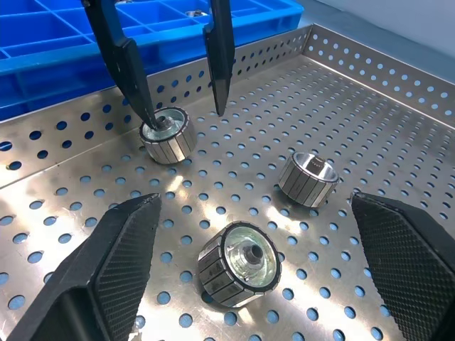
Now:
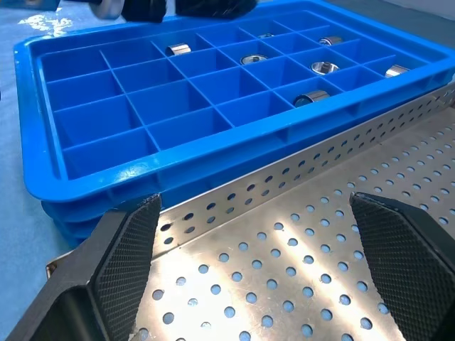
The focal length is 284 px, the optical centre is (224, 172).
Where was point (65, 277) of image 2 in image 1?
on the gripper
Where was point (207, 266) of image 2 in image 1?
[88, 176]
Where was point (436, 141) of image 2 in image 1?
[290, 76]
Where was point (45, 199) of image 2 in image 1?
out of view
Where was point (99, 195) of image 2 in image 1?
out of view
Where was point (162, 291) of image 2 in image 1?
[39, 201]
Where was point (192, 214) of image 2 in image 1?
[64, 123]
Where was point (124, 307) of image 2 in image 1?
on the gripper
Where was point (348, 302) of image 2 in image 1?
[221, 187]
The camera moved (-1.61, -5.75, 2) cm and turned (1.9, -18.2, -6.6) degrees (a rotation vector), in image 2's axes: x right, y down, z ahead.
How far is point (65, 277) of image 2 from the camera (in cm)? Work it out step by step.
In image 1: it moves with the camera, so can't triangulate
Depth ≈ 5.8 cm
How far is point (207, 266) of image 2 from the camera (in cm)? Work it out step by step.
In image 1: (88, 176)
Lens distortion: small
Without the rotation = (88, 176) rotated by (-1.9, 18.2, 6.6) degrees = (187, 175)
Disparity in y = 175 − 266 = -91 px
Pixels from centre = 175 − 172 = 3 px
Depth = (focal length × move down − pixels from centre × move ahead) ÷ disparity = (284 × (-5.75) − 3 × 2) ÷ (-91) = (-1633 − 6) ÷ (-91) = -1639 ÷ (-91) = 18.0 cm
